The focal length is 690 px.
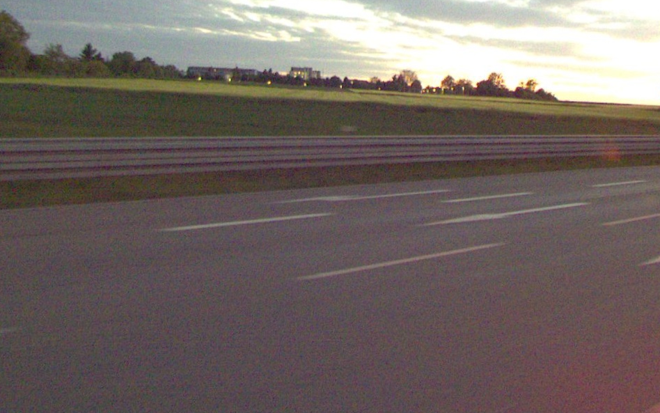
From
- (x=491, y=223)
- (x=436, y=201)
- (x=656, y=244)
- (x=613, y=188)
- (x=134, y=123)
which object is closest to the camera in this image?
(x=656, y=244)

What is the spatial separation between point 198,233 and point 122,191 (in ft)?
17.9

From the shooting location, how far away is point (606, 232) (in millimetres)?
9766

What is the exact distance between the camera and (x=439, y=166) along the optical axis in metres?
23.1

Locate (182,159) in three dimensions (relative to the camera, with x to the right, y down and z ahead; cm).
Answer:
(-313, -98, 1478)

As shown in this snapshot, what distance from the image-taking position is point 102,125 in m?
25.4

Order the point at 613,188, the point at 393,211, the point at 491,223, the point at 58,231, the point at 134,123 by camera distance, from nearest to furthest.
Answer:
the point at 58,231
the point at 491,223
the point at 393,211
the point at 613,188
the point at 134,123

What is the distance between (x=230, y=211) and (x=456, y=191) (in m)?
5.73

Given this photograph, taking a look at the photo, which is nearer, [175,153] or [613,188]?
[175,153]

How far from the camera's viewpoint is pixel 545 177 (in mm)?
19784

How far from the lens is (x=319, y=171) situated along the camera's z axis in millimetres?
19767

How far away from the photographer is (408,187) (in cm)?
1629

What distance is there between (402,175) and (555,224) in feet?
31.3

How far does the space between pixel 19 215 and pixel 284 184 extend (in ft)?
22.7

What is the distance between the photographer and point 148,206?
12.4 metres

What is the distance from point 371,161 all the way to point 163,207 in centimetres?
762

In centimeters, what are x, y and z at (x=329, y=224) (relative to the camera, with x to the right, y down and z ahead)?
(0, 24, 1028)

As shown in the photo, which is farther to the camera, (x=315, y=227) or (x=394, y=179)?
(x=394, y=179)

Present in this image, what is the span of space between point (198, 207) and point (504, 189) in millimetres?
7297

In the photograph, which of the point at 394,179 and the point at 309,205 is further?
the point at 394,179

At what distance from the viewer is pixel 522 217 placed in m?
11.1

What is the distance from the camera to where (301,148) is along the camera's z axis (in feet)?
55.4

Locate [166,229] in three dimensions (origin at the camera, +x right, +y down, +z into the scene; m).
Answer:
(-2.26, 0.29, 9.67)
